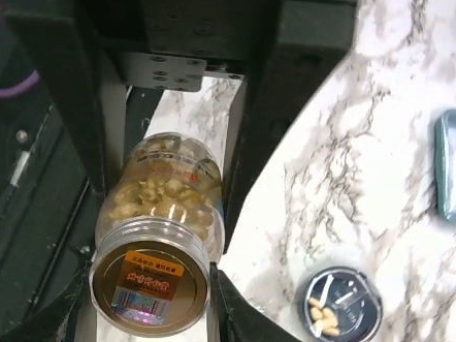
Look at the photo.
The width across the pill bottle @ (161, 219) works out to 5 centimeters.
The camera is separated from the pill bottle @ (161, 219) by 14 centimeters.
